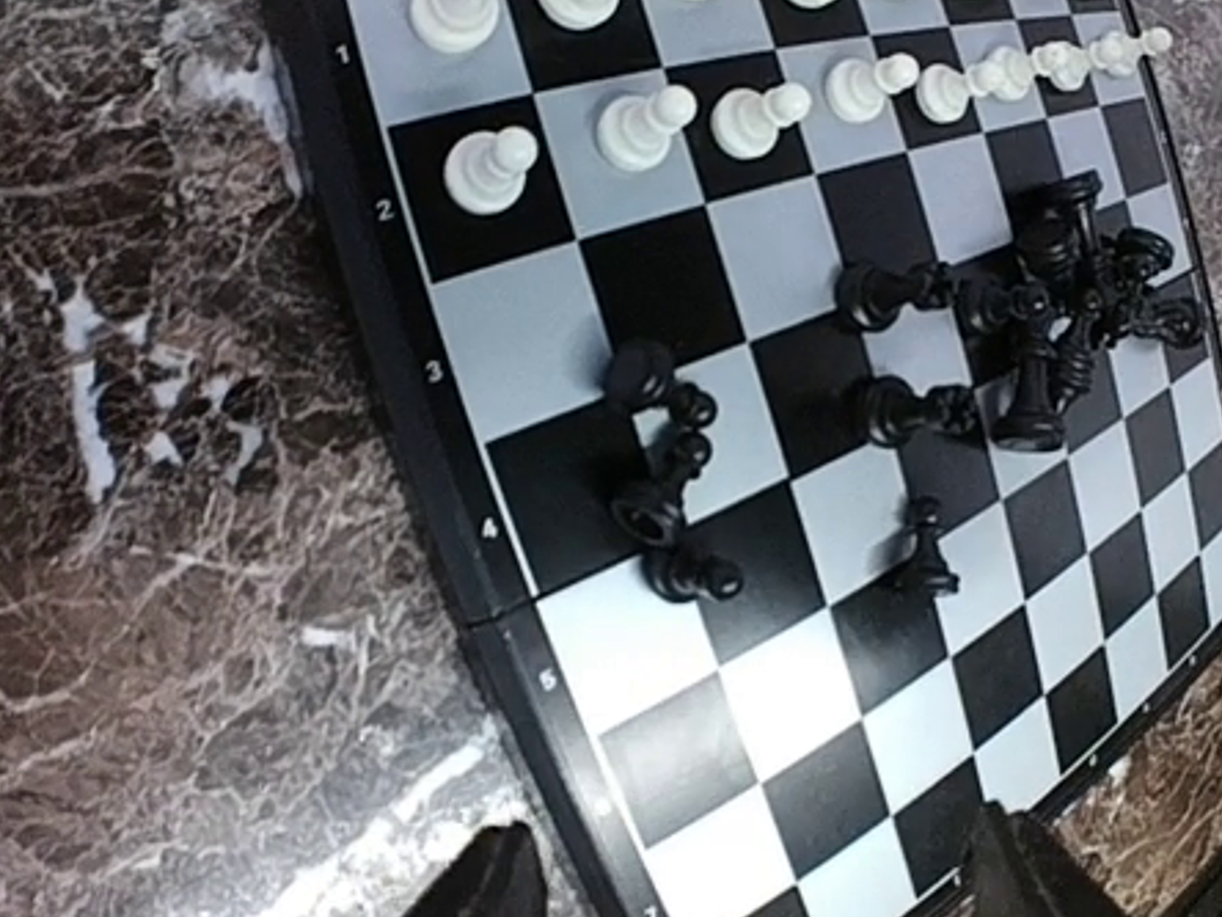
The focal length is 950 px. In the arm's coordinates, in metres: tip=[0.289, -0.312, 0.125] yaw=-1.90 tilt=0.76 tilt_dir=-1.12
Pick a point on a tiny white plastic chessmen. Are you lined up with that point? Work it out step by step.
Tiny white plastic chessmen: at (488, 166)
Spot straight below the gripper: (477, 680)
Offset right in the picture ≈ -0.003 m
Offset up in the picture ≈ 0.096 m
Picture right, in the arm's axes = (cos(yaw), sin(yaw)) = (cos(-1.90), sin(-1.90)) = (-0.323, -0.946)
Picture up, in the arm's axes = (-sin(yaw), cos(yaw)) = (0.946, -0.323)
Move = offset right · picture right + offset up · picture up = -0.003 · (-0.323, -0.946) + 0.096 · (0.946, -0.323) = (0.092, -0.028) m
Goal = tip + move = (0.289, -0.312) + (0.092, -0.028) = (0.381, -0.340) m
Length of the move = √(0.092² + (-0.028)²) = 0.096 m
Lined up (within 0.02 m)? 0.096 ≥ 0.02, so no
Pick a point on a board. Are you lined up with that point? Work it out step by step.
Board: at (769, 761)
Spot straight below the gripper: (477, 680)
Offset right in the picture ≈ 0.067 m
Offset up in the picture ≈ -0.028 m
Picture right, in the arm's axes = (cos(yaw), sin(yaw)) = (cos(-1.90), sin(-1.90)) = (-0.323, -0.946)
Picture up, in the arm's axes = (-sin(yaw), cos(yaw)) = (0.946, -0.323)
Move = offset right · picture right + offset up · picture up = 0.067 · (-0.323, -0.946) + (-0.028) · (0.946, -0.323) = (-0.048, -0.054) m
Goal = tip + move = (0.289, -0.312) + (-0.048, -0.054) = (0.241, -0.366) m
Length of the move = √((-0.048)² + (-0.054)²) = 0.072 m
Lined up (within 0.02 m)? 0.072 ≥ 0.02, so no
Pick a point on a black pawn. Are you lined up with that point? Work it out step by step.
Black pawn: at (928, 574)
Spot straight below the gripper: (477, 680)
Offset right in the picture ≈ 0.103 m
Offset up in the picture ≈ 0.014 m
Picture right, in the arm's axes = (cos(yaw), sin(yaw)) = (cos(-1.90), sin(-1.90)) = (-0.323, -0.946)
Picture up, in the arm's axes = (-sin(yaw), cos(yaw)) = (0.946, -0.323)
Move = offset right · picture right + offset up · picture up = 0.103 · (-0.323, -0.946) + 0.014 · (0.946, -0.323) = (-0.020, -0.102) m
Goal = tip + move = (0.289, -0.312) + (-0.020, -0.102) = (0.269, -0.414) m
Length of the move = √((-0.020)² + (-0.102)²) = 0.104 m
Lined up (within 0.02 m)? 0.104 ≥ 0.02, so no
